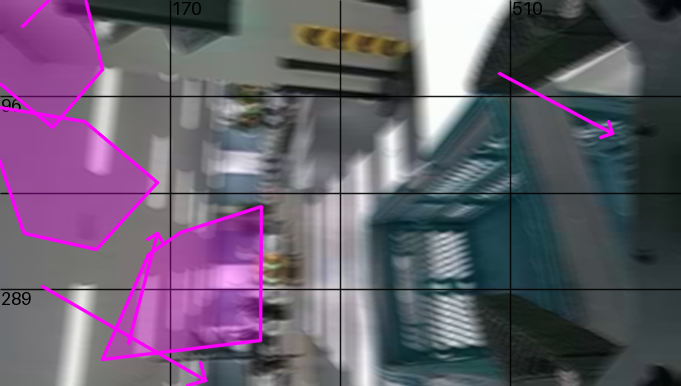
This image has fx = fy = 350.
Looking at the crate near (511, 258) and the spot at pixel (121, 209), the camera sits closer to the crate near (511, 258).
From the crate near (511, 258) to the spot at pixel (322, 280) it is 481 centimetres.
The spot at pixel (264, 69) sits 282 centimetres from the camera.
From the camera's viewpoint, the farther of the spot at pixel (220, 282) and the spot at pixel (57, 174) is the spot at pixel (220, 282).
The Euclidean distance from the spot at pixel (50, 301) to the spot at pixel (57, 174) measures 108 centimetres.
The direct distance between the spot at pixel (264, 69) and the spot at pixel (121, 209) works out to 294 centimetres.
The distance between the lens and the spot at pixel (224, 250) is 1167 centimetres.
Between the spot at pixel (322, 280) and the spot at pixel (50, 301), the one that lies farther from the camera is the spot at pixel (322, 280).
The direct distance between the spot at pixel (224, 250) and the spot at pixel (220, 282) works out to 105 centimetres.
